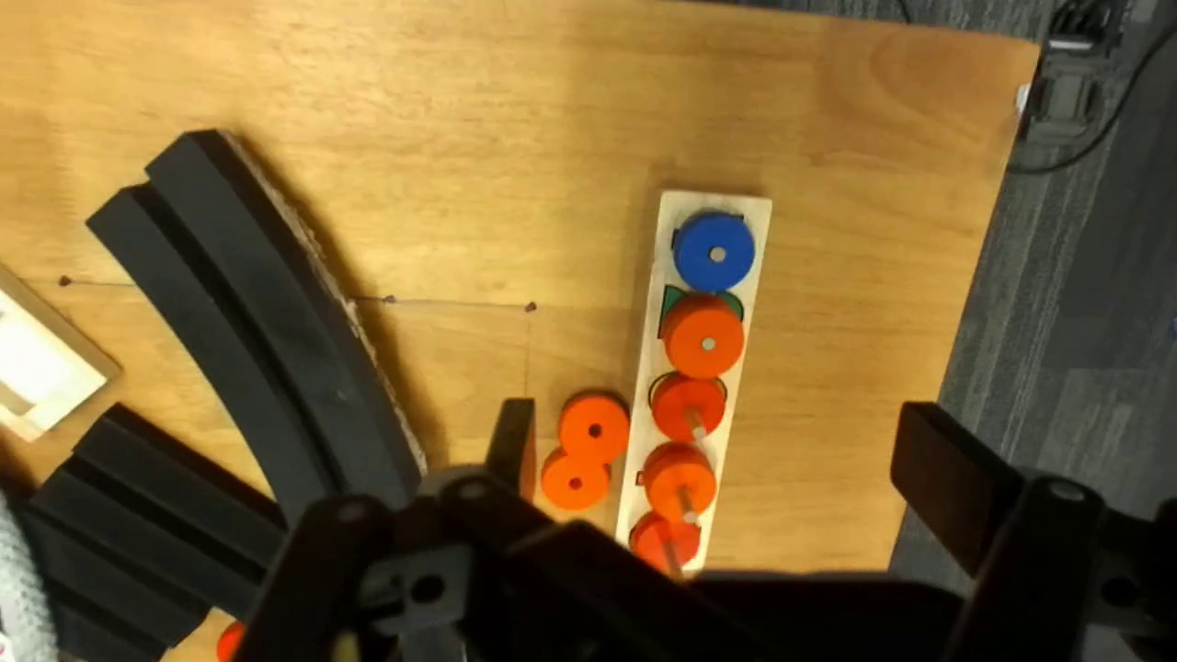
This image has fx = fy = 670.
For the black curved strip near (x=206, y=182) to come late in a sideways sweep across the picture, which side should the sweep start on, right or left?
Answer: right
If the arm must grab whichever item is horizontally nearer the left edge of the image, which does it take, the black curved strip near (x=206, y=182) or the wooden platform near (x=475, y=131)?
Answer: the black curved strip
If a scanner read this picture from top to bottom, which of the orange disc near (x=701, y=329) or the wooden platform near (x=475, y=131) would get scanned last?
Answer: the orange disc
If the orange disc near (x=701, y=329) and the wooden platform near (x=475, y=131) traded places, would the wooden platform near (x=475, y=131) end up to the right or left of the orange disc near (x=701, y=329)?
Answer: right
